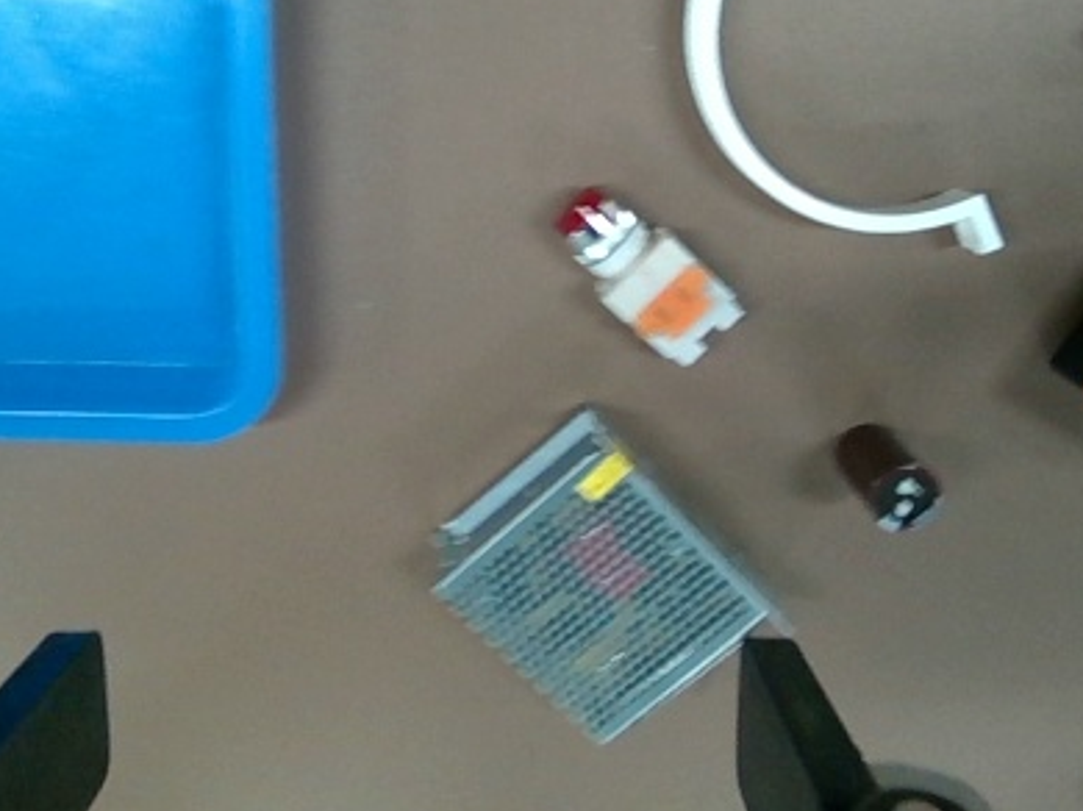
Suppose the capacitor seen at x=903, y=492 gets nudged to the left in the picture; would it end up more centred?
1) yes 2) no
1
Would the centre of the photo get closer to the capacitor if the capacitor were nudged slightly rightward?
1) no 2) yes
1
